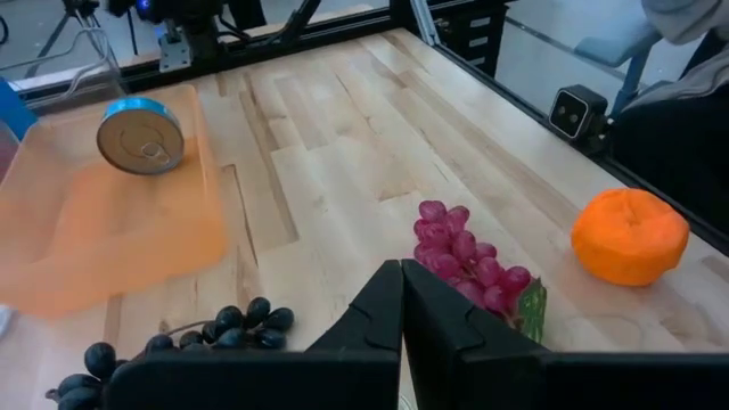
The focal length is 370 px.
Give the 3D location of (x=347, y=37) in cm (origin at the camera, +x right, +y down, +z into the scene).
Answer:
(-3.7, -32.1, 68.8)

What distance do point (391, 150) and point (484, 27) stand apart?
505mm

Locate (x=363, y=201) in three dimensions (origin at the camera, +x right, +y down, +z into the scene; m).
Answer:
(-0.004, -0.008, 0.383)

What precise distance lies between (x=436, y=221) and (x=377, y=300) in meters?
0.23

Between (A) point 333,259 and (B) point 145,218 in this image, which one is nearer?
(A) point 333,259

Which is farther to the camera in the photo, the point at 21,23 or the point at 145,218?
the point at 21,23

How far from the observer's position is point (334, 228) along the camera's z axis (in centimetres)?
36.1

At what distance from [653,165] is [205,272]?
0.45 metres

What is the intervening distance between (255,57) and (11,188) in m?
0.41

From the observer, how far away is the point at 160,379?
0.04m

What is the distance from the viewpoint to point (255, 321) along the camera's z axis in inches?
10.85

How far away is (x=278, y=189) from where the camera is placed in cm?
40.8

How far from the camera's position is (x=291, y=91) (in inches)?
22.27

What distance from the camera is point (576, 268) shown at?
0.30 meters

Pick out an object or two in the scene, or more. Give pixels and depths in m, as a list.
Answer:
- can (141, 136): 0.411 m

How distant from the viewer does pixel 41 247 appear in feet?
1.18

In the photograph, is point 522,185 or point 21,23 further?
point 21,23

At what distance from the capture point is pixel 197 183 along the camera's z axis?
0.43 metres
